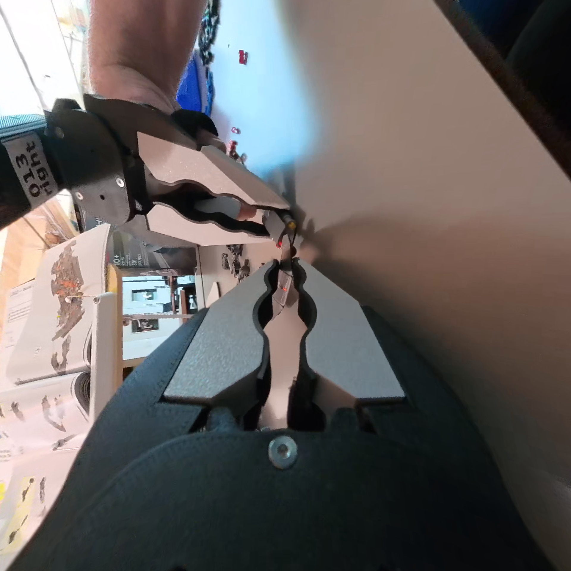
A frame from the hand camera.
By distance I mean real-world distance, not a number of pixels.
Euclidean distance pixel (312, 89) to pixel (273, 82) - 2.6 inches.
pixel (72, 255) distance from lens - 17.0 inches.
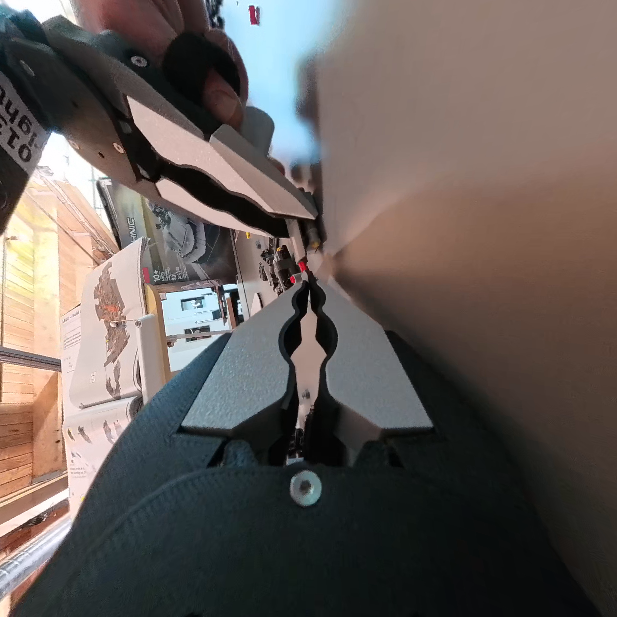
Euclidean distance pixel (370, 124) to pixel (329, 420) - 4.2 inches.
pixel (329, 420) distance from lens - 2.8 inches.
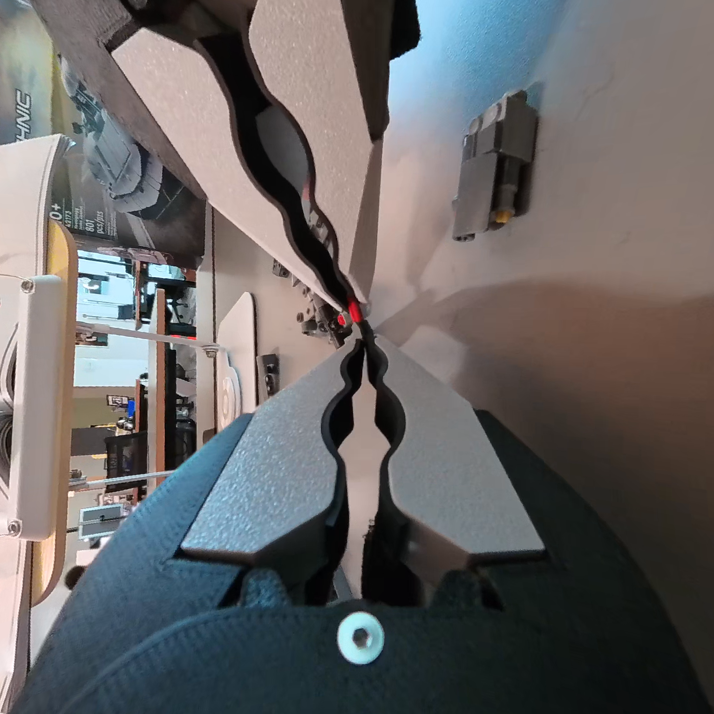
Euclidean distance pixel (23, 405) to pixel (653, 113) - 15.7 inches.
pixel (570, 66) distance from lens - 4.5 inches.
